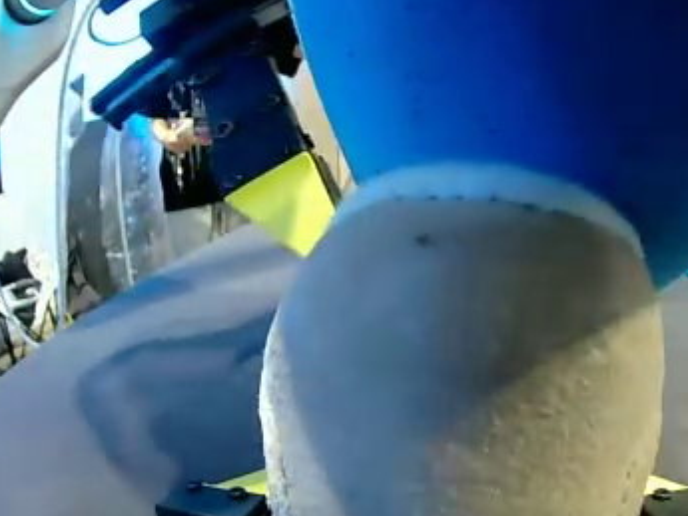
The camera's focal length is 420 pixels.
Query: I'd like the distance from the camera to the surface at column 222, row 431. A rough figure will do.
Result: ~193 mm
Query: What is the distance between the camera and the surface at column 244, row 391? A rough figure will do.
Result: ~227 mm
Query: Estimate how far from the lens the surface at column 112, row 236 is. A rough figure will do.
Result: ~2208 mm
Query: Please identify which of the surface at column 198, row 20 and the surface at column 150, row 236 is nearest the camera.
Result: the surface at column 198, row 20
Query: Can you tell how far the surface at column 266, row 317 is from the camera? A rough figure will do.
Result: ~328 mm
